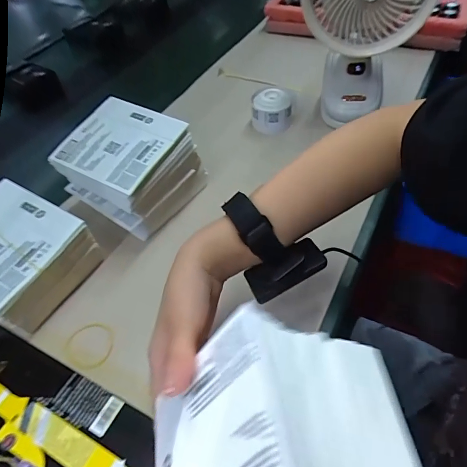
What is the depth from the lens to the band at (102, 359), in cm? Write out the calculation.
Opposite edges: (64, 347), (113, 346)
True span across the line of sight ≈ 4.8 cm
Apparent span = √((113 − 64)² + (347 − 346)²) = 49 px
Focal length ≈ 370 px
Distance from the camera = focal length × true span / apparent span = 370 × 4.8 / 49 = 36.2 cm
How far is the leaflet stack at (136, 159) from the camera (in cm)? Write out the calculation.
Opposite edges: (88, 116), (181, 209)
True span across the line of sight ≈ 15.9 cm
Apparent span = √((181 − 88)² + (209 − 116)²) = 132 px
Distance from the camera = focal length × true span / apparent span = 370 × 15.9 / 132 = 44.6 cm
